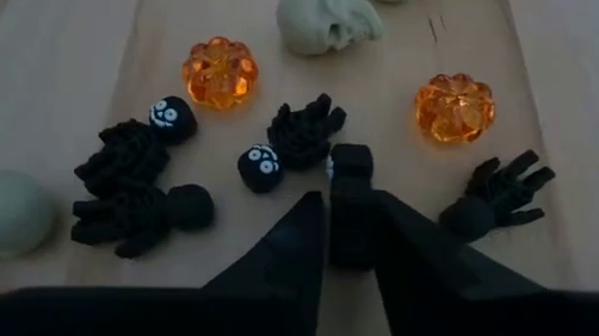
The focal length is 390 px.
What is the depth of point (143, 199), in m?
0.102
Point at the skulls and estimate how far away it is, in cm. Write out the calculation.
Location: (325, 18)
Opposite edges: (278, 26), (370, 3)
Apparent size = √((370 - 278)² + (26 - 3)²) = 95 px
Actual size ≈ 3.0 cm
Distance = focal length · actual size / apparent size = 390 · 3.0 / 95 = 12.3 cm
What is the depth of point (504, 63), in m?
0.135
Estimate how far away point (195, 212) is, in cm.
10.2
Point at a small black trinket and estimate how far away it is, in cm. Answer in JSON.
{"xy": [352, 201], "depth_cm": 9.9}
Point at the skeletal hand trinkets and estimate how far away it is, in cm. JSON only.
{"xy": [499, 196], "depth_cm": 10.7}
